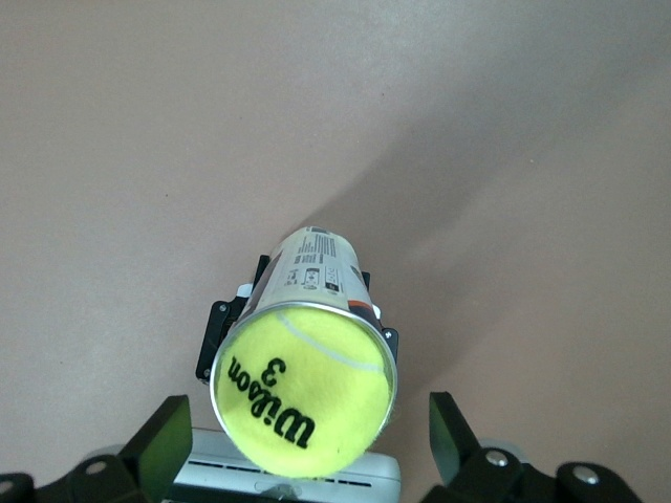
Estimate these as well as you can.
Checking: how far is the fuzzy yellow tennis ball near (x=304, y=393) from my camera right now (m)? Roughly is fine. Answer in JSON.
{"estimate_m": 0.15}
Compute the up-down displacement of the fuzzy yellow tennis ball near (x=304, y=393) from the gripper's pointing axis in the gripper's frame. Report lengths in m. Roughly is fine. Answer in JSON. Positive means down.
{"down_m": -0.01}
